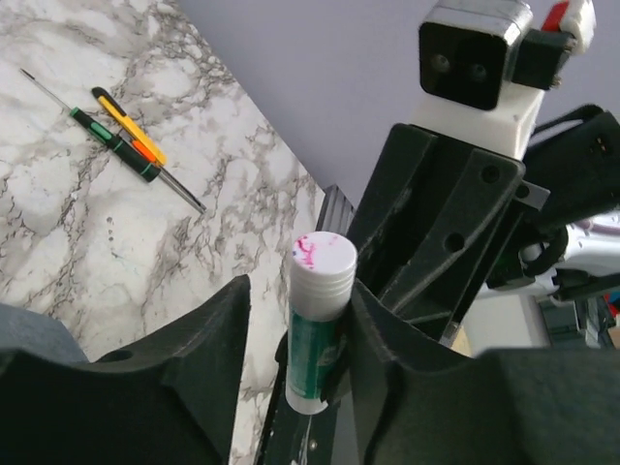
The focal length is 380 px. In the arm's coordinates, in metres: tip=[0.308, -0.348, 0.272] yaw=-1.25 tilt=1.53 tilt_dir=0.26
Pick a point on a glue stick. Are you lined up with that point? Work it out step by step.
Glue stick: pixel (324, 262)
Going straight down, the gripper lands at: (33, 388)
Gap right in the picture ≈ -0.023 m (as if seen from straight overhead; perspective puts the point's pixel right of the landing spot)
Gap up in the picture ≈ -0.011 m (as if seen from straight overhead; perspective puts the point's pixel above the landing spot)
Picture right, in the arm's axes = (cos(yaw), sin(yaw)) = (cos(-1.25), sin(-1.25)) = (0.315, -0.949)
Picture up, in the arm's axes = (-sin(yaw), cos(yaw)) = (0.949, 0.315)
Move = gap right × picture right + gap up × picture up = -0.023 × (0.315, -0.949) + (-0.011) × (0.949, 0.315) = (-0.018, 0.018) m
Goal = tip + move = (0.308, -0.348) + (-0.018, 0.018) = (0.290, -0.330) m
Distance to move = √((-0.018)² + 0.018²) = 0.025 m
Lined up (within 0.02 m)? 0.025 ≥ 0.02, so no
